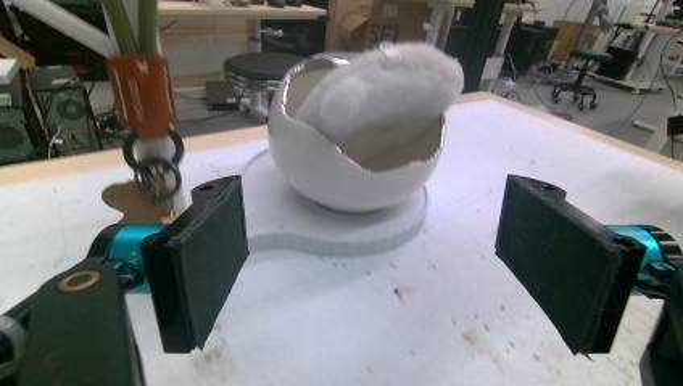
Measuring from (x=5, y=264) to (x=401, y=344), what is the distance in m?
0.249

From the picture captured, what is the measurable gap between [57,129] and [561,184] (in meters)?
1.629

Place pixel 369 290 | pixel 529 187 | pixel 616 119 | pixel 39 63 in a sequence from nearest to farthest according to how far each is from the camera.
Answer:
pixel 529 187 < pixel 369 290 < pixel 39 63 < pixel 616 119

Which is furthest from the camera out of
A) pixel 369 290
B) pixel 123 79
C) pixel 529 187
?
pixel 369 290

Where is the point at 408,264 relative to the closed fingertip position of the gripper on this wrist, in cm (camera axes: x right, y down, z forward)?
(4.0, 4.5, 14.5)

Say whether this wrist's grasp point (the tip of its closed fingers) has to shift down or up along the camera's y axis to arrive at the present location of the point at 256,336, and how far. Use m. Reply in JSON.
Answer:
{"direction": "down", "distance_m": 0.073}

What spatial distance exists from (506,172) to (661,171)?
0.800 ft

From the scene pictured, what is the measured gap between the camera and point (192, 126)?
6.245ft

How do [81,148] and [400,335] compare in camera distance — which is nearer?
[400,335]

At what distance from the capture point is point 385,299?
0.228 m

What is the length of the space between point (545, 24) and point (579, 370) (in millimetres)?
4234

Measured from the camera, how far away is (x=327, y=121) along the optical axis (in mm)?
211

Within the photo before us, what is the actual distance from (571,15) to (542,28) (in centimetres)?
34.0

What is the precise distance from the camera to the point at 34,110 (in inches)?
47.81

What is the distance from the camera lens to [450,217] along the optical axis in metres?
0.315

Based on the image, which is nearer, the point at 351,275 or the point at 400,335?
the point at 400,335

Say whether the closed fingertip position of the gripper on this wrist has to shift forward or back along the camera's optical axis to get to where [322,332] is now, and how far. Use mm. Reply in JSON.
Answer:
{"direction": "forward", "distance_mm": 90}

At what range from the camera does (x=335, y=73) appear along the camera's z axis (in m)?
0.208

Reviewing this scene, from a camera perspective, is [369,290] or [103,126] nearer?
[369,290]

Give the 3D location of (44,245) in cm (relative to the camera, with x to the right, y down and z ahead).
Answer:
(-20.0, 3.5, 23.3)

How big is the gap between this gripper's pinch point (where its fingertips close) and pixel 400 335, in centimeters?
12.4

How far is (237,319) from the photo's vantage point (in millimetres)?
203

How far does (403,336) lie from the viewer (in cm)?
20.7

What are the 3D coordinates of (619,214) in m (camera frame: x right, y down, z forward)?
(0.286, 0.022, 0.357)

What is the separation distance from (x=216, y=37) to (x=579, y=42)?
3.467 meters

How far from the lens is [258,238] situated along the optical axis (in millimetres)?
248

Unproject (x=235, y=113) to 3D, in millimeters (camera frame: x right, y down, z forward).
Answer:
(-645, -487, 2129)
